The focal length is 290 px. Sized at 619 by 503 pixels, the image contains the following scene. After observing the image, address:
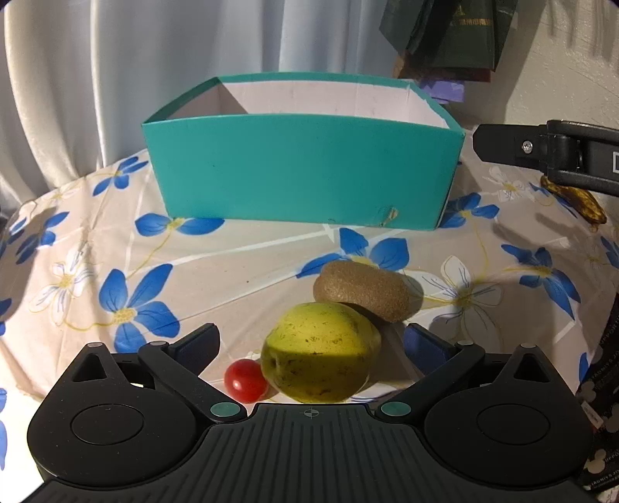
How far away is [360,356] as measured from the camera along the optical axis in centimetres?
13.3

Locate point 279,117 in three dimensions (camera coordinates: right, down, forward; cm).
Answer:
(-2.4, -10.6, 20.4)

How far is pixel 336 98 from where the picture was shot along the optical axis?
37.2 centimetres

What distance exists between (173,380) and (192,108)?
341mm

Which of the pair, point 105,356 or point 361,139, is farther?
point 361,139

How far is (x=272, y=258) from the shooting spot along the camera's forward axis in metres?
0.247

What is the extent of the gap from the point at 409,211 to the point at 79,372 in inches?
10.62

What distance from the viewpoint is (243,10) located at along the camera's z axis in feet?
1.156

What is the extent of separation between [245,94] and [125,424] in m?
0.427

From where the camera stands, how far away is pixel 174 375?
0.074 metres

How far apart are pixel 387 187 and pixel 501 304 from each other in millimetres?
147

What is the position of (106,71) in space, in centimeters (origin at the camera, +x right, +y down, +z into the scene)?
(-30.4, -27.5, 28.5)

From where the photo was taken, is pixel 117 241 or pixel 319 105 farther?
pixel 319 105

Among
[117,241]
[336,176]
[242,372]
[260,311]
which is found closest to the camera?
[242,372]

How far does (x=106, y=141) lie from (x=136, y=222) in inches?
8.72

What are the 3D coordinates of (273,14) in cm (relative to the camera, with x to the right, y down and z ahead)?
(-6.5, -43.4, 38.2)

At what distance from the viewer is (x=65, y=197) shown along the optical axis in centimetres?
33.0

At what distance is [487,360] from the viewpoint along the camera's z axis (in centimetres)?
8.2

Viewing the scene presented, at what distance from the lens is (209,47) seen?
0.378 metres

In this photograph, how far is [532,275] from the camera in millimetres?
232

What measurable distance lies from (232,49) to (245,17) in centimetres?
6.5

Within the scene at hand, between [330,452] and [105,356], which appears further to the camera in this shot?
[105,356]

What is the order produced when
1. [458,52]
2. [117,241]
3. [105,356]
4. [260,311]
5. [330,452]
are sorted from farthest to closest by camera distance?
[458,52] > [117,241] > [260,311] > [105,356] > [330,452]
